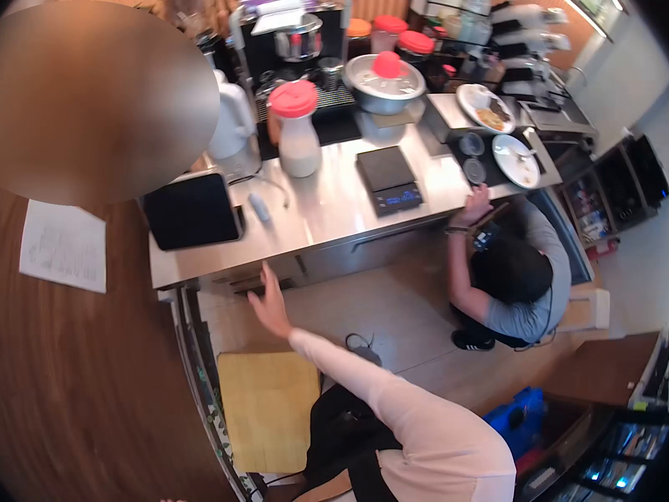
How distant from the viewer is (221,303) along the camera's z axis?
1261mm

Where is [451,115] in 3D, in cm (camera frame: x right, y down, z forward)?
(34.8, -39.2, 62.2)

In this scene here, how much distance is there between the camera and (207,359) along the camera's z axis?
3.220 ft

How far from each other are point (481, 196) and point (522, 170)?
0.281 metres

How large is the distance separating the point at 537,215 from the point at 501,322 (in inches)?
15.75

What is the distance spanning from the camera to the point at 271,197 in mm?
766

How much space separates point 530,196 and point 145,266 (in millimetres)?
1475

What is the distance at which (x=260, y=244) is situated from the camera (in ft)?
2.197

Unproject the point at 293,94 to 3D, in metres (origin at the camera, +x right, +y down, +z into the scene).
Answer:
(-0.074, -0.294, 0.417)

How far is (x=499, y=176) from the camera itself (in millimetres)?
707

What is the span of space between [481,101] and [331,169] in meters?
0.685

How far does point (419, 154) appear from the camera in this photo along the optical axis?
709mm

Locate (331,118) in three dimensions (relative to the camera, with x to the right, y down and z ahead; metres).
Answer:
(-0.004, -0.372, 0.658)

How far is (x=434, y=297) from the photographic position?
1334mm

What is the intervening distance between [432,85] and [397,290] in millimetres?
1001

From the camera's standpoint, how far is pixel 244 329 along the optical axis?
1271mm

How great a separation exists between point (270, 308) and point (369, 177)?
39.7 cm

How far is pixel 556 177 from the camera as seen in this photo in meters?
0.719
